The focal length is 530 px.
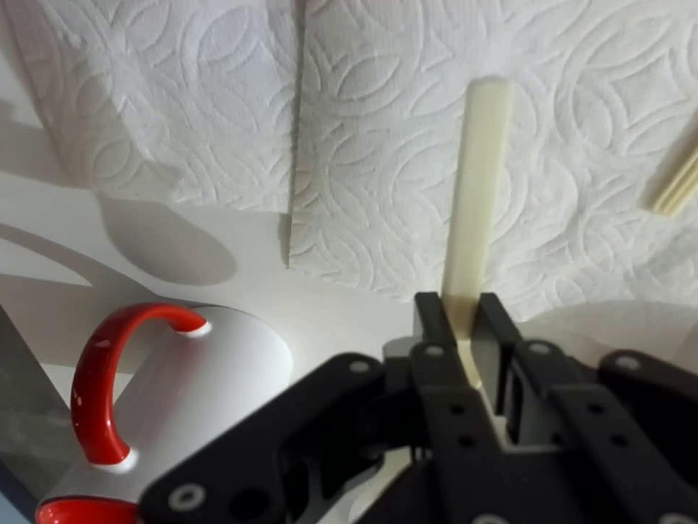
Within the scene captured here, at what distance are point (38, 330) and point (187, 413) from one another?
154 mm

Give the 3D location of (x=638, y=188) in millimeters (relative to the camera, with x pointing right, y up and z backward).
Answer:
(107, 27, -195)

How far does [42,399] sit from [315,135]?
7.159ft

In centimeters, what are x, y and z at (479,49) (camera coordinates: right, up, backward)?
(4.3, 7.0, -17.5)

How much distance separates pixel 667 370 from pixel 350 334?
17.9cm

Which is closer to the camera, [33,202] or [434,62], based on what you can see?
[434,62]

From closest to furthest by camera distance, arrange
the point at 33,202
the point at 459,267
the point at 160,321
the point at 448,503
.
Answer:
the point at 448,503 → the point at 459,267 → the point at 33,202 → the point at 160,321

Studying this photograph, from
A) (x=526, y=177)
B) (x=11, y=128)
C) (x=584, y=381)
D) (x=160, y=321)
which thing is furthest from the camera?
(x=160, y=321)

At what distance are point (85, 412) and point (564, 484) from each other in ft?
0.583

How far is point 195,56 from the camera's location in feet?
0.641

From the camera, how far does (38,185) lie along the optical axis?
25.2 cm

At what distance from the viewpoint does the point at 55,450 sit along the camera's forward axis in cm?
227.3

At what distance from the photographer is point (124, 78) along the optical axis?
206 mm

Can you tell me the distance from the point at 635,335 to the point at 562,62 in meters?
0.137

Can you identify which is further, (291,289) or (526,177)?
(291,289)

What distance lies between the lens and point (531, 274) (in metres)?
0.231

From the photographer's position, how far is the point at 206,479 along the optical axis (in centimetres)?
8.7

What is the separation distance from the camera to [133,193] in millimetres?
242

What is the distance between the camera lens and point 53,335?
1.078 feet

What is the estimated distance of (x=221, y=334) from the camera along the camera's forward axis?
0.880 feet

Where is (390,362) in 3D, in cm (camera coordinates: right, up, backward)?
(1.0, -2.5, -13.2)

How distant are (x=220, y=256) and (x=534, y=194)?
146 mm

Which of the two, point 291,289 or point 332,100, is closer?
point 332,100
